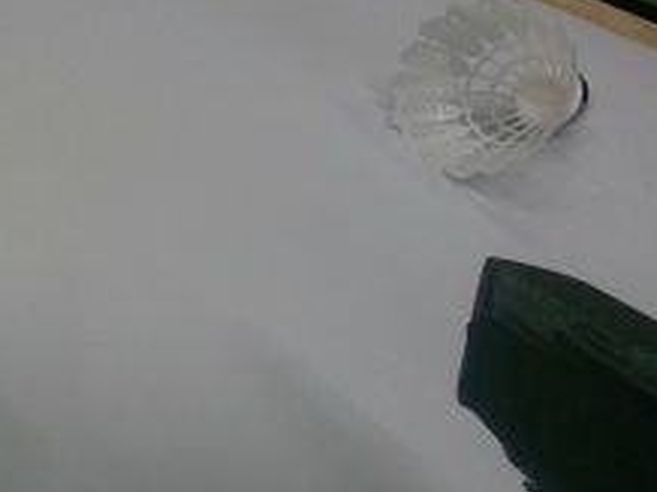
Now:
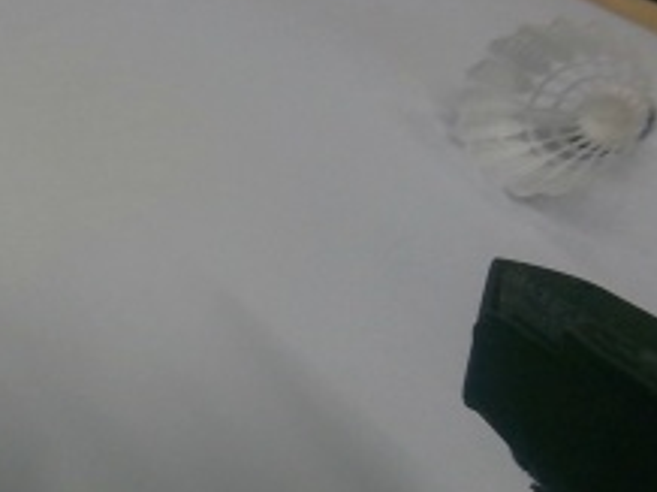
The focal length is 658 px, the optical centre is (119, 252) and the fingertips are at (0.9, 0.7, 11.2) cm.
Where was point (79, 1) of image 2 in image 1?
[17, 2]
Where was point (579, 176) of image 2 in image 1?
[517, 156]
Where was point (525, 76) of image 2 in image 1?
[459, 59]
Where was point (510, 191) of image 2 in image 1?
[449, 173]
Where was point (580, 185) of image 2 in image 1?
[517, 165]
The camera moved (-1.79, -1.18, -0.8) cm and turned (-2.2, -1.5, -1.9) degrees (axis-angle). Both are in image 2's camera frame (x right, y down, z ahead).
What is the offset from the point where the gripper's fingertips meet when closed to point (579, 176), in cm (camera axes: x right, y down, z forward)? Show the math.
Match in image 1: (517, 156)
Lens distortion: small
Corrected for the turn = (517, 156) rotated by (2.2, 1.5, 1.9) degrees = (547, 142)
Disparity in y = 142 − 176 = -34 px
Pixels from centre = 142 − 252 = -110 px
Depth = (focal length × move down − pixels from centre × move ahead) / disparity = (658 × (-1.18) − (-110) × (-0.8)) / (-34) = (-776.44 − 88) / (-34) = -864.44 / (-34) = 25.4 cm
Right of the camera ≈ 18.0 cm
Down from the camera ≈ -3.0 cm
Offset = (right, down, depth) − fingertips = (18.0, -3.0, 25.4) − (0.9, 0.7, 11.2) = (17.1, -3.7, 14.2) cm
If I closed now, would that point be between the fingertips? no
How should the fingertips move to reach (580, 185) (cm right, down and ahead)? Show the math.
Match in image 1: (517, 165)
Lens distortion: small
Corrected for the turn = (517, 165) rotated by (2.2, 1.5, 1.9) degrees = (546, 151)
Disparity in x = 546 − 580 = -34 px
Pixels from centre = 546 − 119 = 427 px
Depth = (focal length × move right − pixels from centre × move ahead) / disparity = (658 × (-1.79) − 427 × (-0.8)) / (-34) = (-1177.82 − (-341.6)) / (-34) = -836.22 / (-34) = 24.6 cm
Right of the camera ≈ 17.4 cm
Down from the camera ≈ -2.5 cm
Offset = (right, down, depth) − fingertips = (17.4, -2.5, 24.6) − (0.9, 0.7, 11.2) = (16.5, -3.2, 13.4) cm
If I closed now, would that point be between the fingertips? no
